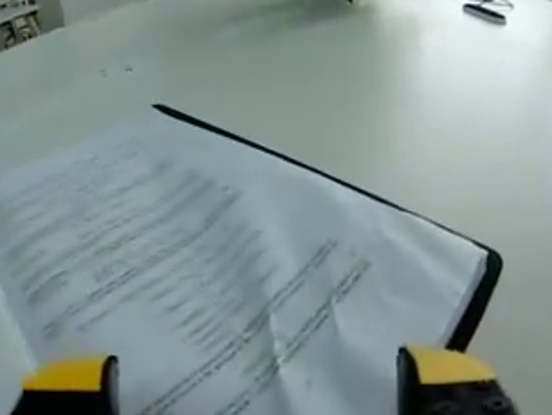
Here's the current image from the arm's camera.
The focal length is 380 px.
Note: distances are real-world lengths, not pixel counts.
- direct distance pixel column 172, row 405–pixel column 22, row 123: 37 centimeters
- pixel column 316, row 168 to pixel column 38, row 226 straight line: 19 centimeters
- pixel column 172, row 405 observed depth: 13 centimeters
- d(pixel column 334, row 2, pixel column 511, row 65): 38 centimeters
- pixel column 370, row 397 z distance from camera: 12 centimeters
